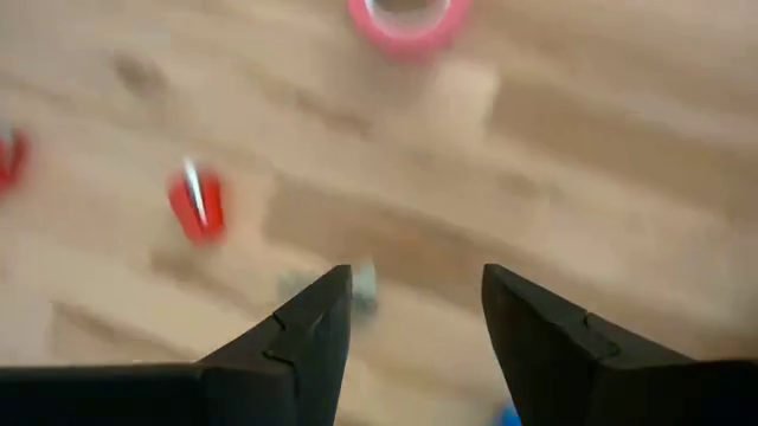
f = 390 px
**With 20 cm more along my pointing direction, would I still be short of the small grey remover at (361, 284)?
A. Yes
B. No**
B

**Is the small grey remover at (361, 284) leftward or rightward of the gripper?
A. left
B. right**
A

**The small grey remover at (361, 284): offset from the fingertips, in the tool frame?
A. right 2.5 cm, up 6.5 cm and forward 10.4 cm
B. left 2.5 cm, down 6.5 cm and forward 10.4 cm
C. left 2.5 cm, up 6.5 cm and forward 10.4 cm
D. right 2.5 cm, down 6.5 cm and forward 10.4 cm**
B

